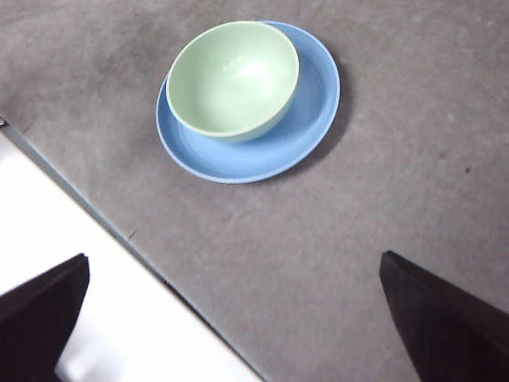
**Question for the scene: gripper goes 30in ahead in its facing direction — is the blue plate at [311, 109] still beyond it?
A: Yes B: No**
B

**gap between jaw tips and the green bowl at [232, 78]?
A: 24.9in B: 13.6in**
B

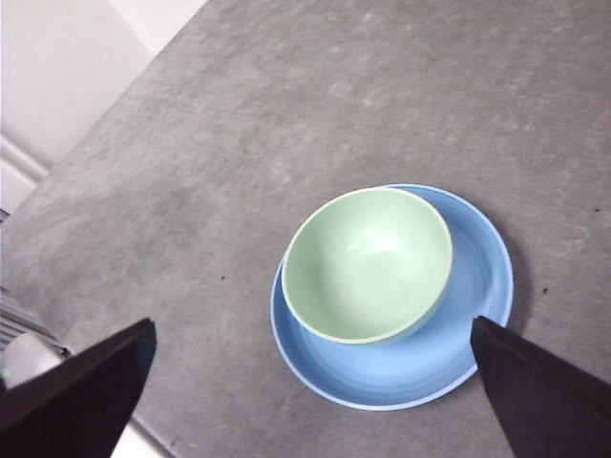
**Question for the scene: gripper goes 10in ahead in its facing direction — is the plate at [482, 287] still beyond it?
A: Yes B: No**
B

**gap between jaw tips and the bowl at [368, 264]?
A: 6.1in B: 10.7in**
B

